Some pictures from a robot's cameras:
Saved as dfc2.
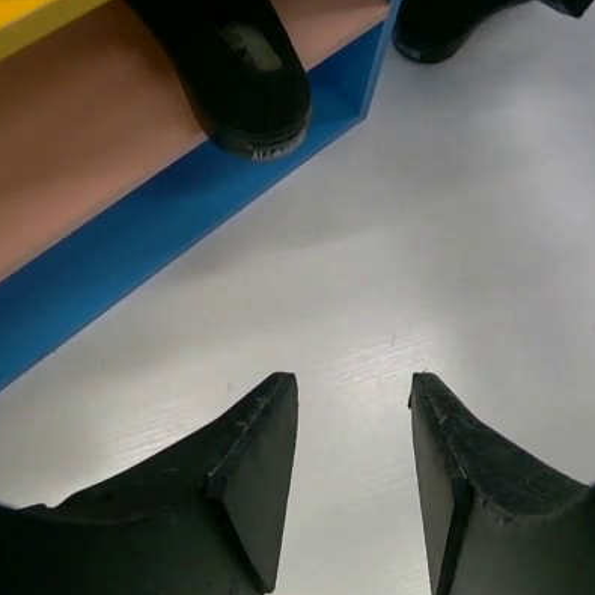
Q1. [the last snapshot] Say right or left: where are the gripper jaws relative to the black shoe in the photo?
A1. Right.

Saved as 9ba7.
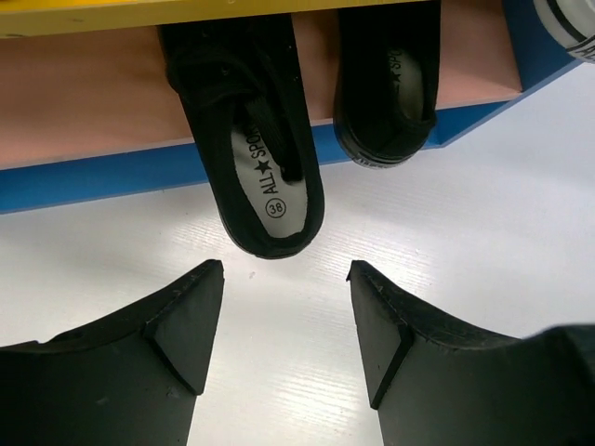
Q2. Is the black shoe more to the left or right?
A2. Right.

